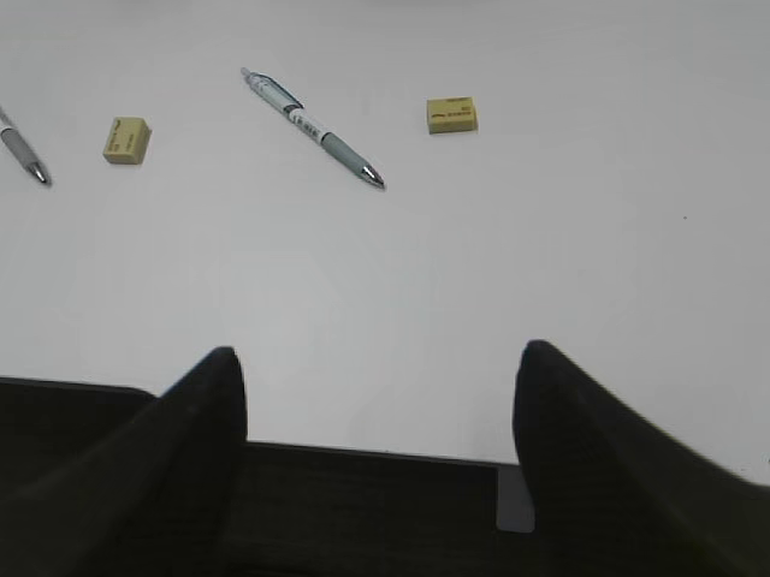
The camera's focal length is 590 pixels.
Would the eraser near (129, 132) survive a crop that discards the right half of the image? Yes
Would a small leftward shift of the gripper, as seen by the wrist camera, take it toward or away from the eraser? Toward
